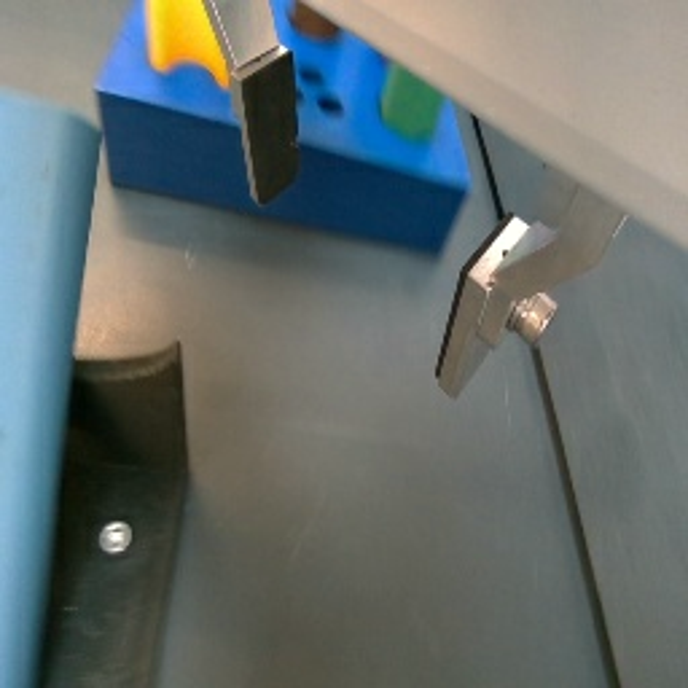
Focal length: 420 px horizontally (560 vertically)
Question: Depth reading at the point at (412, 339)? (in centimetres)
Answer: 26.8 centimeters

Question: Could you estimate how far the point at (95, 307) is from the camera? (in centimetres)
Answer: 22.4 centimeters

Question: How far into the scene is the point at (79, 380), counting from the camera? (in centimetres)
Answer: 14.2 centimeters

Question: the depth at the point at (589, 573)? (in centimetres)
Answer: 21.9 centimeters

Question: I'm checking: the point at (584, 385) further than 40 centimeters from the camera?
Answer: No

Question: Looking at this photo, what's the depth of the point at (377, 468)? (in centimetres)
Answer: 22.1 centimeters

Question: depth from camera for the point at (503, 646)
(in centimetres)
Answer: 19.6 centimeters

